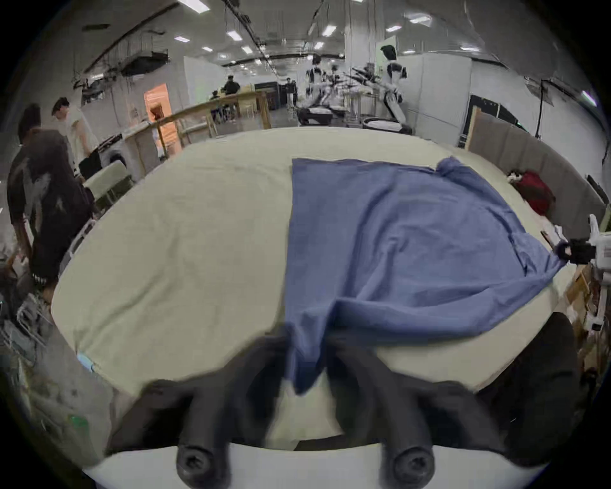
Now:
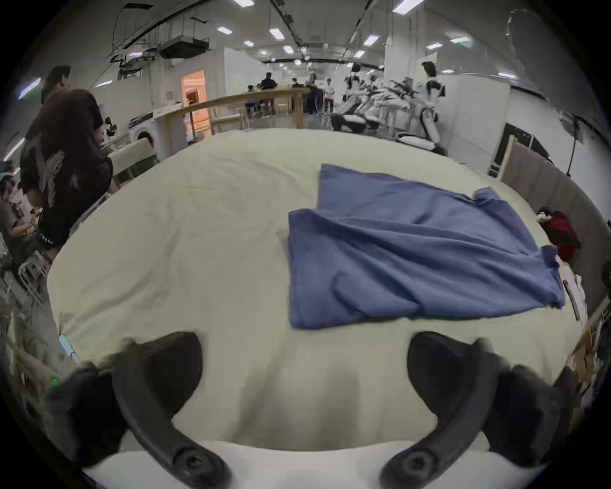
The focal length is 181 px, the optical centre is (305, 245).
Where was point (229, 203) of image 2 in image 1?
[217, 206]
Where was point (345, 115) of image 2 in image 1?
[310, 108]
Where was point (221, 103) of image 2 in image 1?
[186, 114]
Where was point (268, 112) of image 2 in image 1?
[234, 116]
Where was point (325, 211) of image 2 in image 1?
[301, 201]
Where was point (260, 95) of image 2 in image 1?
[225, 100]
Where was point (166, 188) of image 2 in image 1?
[153, 203]
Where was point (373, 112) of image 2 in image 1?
[338, 102]
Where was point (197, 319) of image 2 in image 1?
[210, 300]
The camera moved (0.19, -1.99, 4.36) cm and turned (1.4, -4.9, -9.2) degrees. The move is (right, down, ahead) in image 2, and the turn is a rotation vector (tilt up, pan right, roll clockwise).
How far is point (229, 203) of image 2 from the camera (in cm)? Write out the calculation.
Same point in image 1: (217, 206)
Lens distortion: too large to triangulate
Depth by eye ≈ 28.2 cm
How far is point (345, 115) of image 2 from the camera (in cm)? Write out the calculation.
Same point in image 1: (310, 108)
Lens distortion: too large to triangulate
Depth by eye ≈ 287.6 cm
